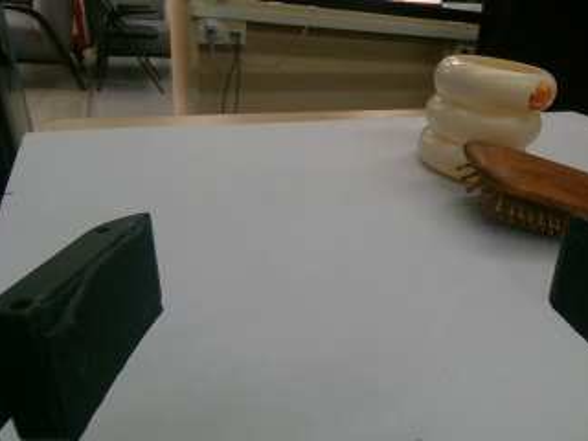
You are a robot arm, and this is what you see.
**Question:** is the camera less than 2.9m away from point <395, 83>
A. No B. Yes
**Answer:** B

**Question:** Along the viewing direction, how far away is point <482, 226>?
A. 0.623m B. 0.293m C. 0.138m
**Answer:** B

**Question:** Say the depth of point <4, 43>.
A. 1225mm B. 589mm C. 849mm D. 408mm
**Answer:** A

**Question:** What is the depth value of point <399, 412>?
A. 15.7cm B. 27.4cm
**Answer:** A

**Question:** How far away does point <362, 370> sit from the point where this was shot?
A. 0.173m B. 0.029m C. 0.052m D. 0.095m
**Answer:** A

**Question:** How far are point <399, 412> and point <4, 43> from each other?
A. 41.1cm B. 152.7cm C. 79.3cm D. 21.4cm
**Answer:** B

